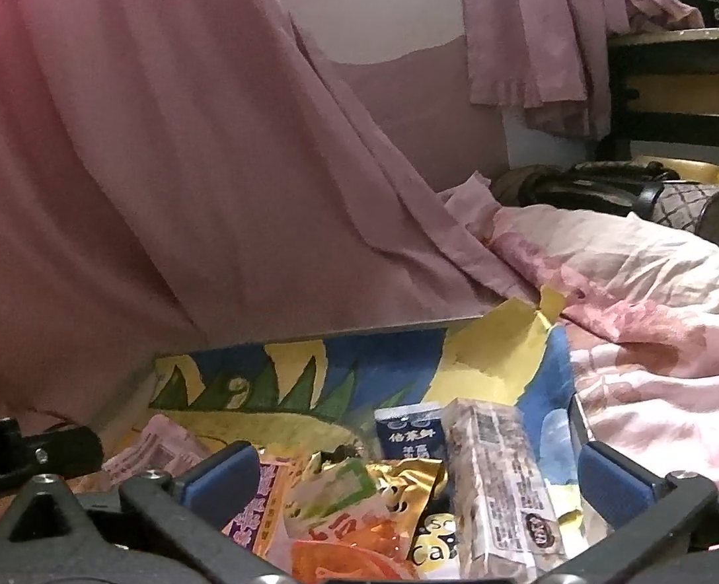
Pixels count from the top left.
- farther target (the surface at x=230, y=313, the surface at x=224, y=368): The surface at x=230, y=313
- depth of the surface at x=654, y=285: 337 mm
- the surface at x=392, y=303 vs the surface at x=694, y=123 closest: The surface at x=392, y=303
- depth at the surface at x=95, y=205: 468 mm
